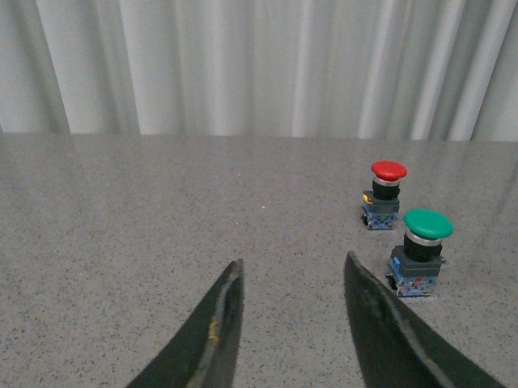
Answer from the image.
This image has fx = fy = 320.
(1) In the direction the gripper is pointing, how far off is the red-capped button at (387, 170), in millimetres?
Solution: 242 millimetres
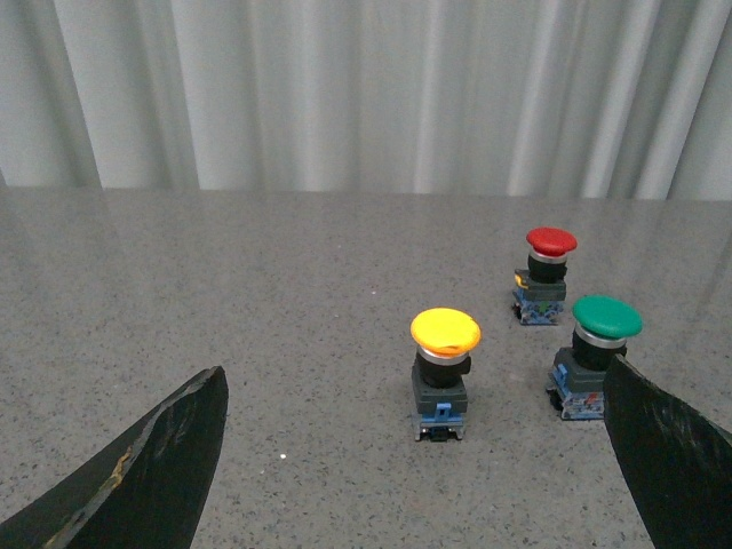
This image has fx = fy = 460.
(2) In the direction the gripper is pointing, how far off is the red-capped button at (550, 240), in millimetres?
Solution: 242 millimetres
